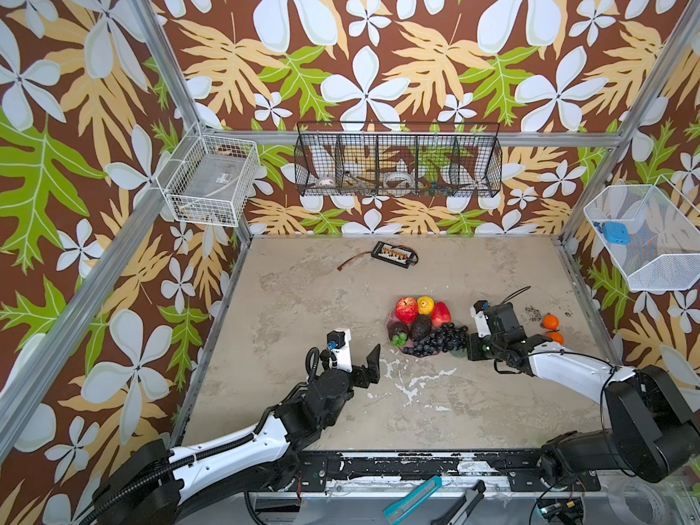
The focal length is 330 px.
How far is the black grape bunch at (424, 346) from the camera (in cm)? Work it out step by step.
Edge pixels: (406, 346), (442, 346)
True span ≈ 9.9 cm
Apparent span = 442 - 406 = 36 px
Distance from the camera = focal length × true span / apparent span = 330 × 9.9 / 36 = 90.8 cm
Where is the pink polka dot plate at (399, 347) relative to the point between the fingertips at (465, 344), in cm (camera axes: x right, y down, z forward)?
-18.3, 1.0, 0.1
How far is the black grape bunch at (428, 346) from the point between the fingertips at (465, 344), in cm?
10.8
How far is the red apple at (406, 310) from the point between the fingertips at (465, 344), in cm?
18.8
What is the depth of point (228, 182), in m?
0.86
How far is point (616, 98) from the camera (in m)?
0.88
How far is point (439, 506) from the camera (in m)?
0.72
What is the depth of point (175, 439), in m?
0.84
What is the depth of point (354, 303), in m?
1.05
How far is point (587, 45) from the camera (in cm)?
78.6
